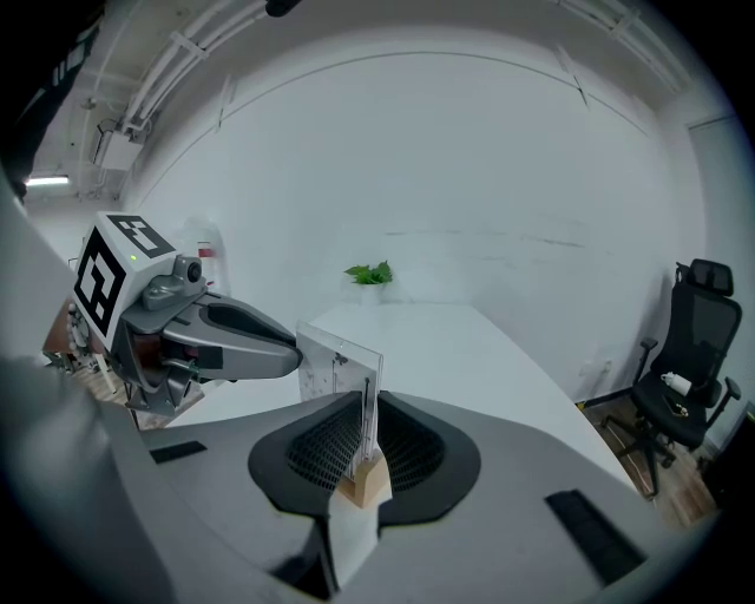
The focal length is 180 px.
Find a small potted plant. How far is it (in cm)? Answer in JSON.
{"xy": [368, 275], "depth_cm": 71.6}
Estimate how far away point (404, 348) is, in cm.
42.1
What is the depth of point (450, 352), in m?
0.393
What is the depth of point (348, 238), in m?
0.753
